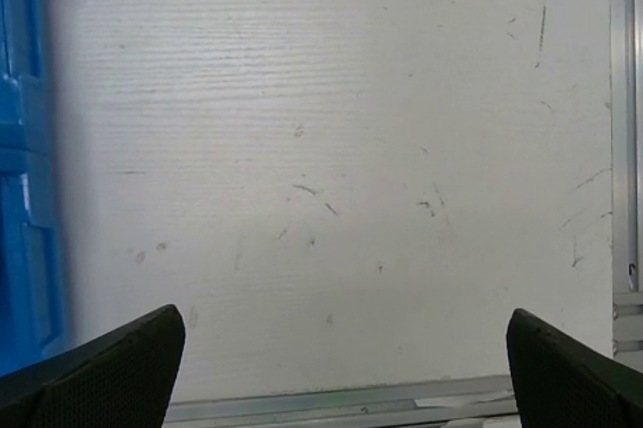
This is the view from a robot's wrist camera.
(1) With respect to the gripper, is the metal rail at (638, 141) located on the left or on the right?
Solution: Right
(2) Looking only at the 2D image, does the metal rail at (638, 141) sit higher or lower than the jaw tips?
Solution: Higher
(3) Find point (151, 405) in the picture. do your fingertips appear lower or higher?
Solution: Higher
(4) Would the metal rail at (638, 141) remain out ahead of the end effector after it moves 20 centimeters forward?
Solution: Yes
